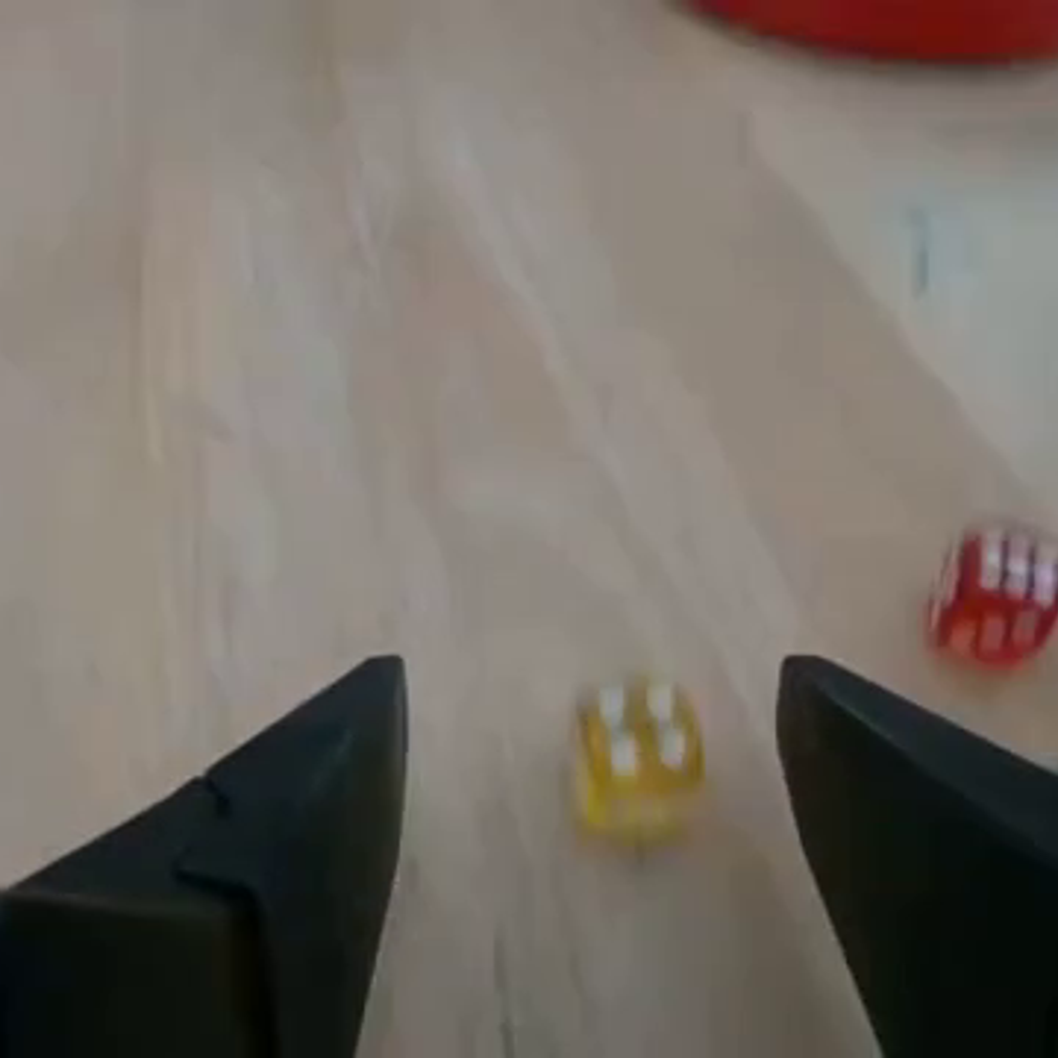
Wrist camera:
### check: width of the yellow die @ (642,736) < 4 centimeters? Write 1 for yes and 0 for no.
1

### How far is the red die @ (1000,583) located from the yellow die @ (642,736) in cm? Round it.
6

